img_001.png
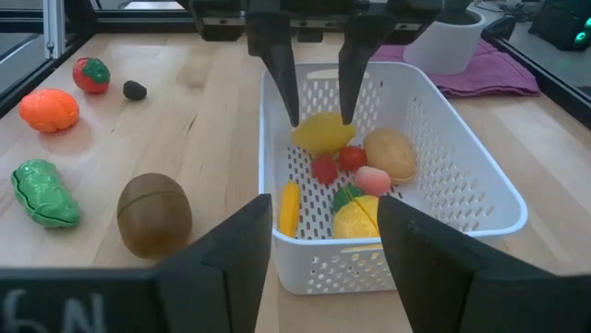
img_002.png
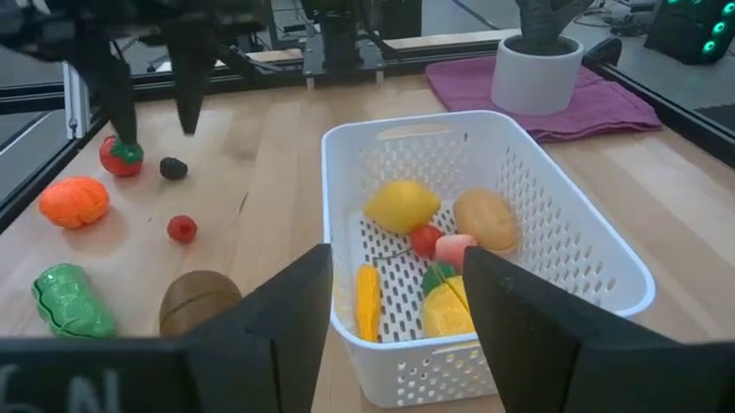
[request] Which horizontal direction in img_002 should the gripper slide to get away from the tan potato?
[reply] left
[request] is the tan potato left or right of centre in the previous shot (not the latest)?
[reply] right
